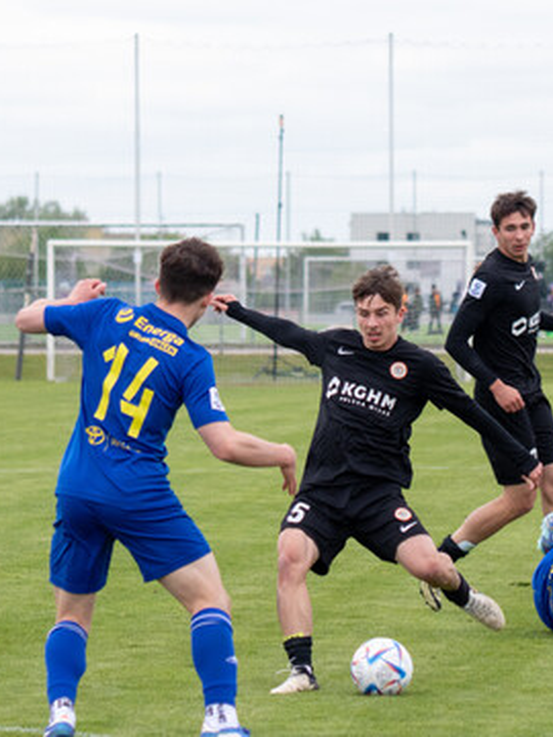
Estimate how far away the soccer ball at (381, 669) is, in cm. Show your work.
Endpoints: (350, 666), (414, 666)
Real span ~ 28.7 cm
Span in pixels = 414 - 350 = 64 px
Focal length ~ 3020 px
Distance = focal length * real span / span in pixels = 3020 * 28.7 / 64 = 1354.3 cm
